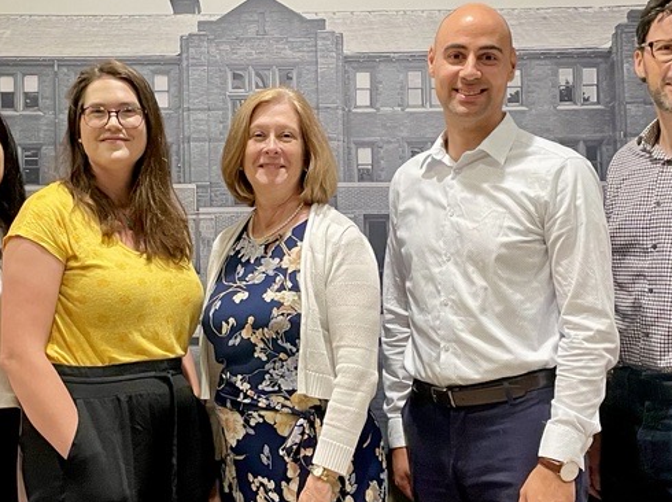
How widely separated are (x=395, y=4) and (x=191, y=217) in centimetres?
79

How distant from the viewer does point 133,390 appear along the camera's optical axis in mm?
2140

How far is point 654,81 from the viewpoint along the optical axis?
2245 mm

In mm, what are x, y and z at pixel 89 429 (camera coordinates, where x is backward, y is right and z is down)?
(-2095, -535, 388)

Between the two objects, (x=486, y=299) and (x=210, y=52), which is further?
(x=210, y=52)

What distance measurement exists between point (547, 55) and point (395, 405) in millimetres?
1029

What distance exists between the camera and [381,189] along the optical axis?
2609mm

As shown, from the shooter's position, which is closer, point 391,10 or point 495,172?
point 495,172

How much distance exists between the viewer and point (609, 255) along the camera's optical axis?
2.12m

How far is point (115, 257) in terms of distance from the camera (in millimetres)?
2148

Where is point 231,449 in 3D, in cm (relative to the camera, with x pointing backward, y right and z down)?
(-223, -24, 46)

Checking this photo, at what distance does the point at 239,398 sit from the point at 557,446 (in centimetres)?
70

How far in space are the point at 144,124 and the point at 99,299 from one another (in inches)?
16.6

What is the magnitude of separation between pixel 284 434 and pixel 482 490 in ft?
1.48

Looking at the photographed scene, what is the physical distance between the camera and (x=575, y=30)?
2604 mm

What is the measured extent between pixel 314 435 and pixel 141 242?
0.59 metres

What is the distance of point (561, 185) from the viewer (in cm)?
212

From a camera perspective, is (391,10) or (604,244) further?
(391,10)

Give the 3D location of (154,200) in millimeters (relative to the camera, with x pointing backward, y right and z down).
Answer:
(-2242, -424, -117)

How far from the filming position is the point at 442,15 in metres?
2.59

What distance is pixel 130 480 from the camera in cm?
211
